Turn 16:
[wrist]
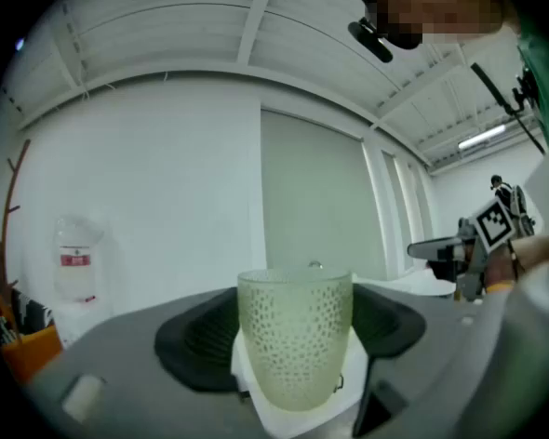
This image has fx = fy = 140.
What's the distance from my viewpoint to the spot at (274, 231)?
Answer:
About 3.8 ft.
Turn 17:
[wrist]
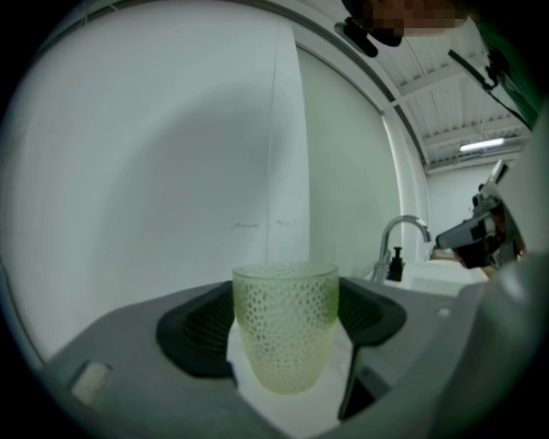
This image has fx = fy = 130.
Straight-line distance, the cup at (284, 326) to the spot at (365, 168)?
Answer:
Roughly 3.4 ft in a straight line.
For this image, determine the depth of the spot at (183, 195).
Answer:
The depth is 0.6 ft.
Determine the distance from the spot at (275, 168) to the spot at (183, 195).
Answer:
It's about 0.6 ft.
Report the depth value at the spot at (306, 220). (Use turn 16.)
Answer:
Maybe 4.2 ft.
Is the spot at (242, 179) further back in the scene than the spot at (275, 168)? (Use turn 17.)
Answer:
no
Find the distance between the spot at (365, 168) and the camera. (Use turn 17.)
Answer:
Its depth is about 2.6 ft.
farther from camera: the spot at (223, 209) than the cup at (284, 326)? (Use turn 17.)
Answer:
yes
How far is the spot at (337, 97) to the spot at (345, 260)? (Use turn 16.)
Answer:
Around 6.4 ft, point to point.
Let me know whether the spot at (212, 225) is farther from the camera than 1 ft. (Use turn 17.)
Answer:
no
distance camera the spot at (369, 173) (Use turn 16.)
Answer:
5.8 ft from the camera.
